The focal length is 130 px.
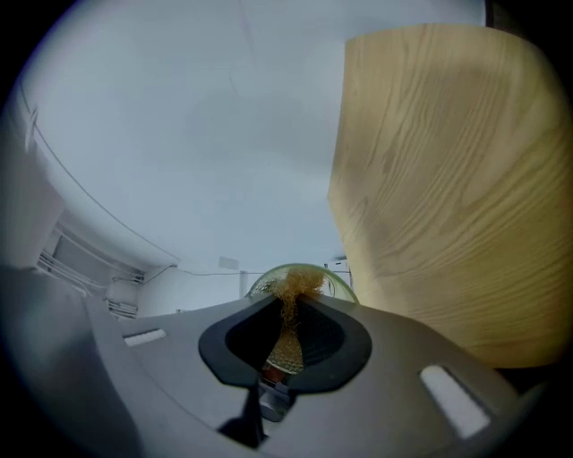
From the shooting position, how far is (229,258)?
114.1cm

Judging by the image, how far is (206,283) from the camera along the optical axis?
1.13m

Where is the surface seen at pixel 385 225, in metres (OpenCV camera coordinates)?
(0.207, -0.001, 0.256)

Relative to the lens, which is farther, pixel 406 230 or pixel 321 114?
pixel 321 114

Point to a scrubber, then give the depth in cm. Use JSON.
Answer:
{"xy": [289, 333], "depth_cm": 9.4}

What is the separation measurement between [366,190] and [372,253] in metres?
0.16

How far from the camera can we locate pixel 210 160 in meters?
0.42

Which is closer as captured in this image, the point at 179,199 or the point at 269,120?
the point at 269,120

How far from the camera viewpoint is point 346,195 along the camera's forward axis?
1.374 feet

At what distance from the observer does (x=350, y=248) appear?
440 mm

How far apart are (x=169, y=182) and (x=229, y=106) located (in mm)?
410

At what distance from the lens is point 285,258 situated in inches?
48.24

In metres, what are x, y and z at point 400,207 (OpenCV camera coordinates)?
(0.205, -0.036, 0.207)

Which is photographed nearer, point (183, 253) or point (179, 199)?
point (179, 199)

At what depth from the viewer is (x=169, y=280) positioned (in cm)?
113.9

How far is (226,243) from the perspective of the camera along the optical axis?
915mm

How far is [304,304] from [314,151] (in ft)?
1.61

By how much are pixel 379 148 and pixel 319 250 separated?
98.6cm
